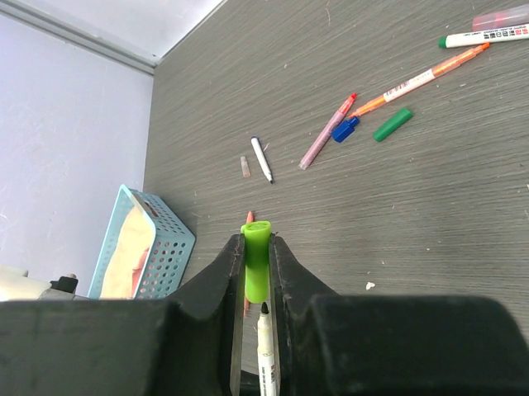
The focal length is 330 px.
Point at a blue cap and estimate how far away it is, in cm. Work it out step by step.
Pixel: (344, 129)
Edge pixels: (334, 140), (357, 117)
Apparent size = √((357 − 334)² + (140 − 117)²) = 33 px
True size ≈ 3.4 cm
Depth = focal length × true size ÷ apparent size = 330 × 3.4 ÷ 33 = 34.0 cm
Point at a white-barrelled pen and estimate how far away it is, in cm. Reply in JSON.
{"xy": [256, 144], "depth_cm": 47.5}
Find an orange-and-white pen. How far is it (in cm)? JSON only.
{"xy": [456, 61], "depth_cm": 28.6}
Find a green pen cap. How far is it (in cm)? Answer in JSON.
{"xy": [258, 231], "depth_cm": 13.9}
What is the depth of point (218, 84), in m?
0.59
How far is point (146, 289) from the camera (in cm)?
54.1
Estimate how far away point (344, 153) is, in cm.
36.8
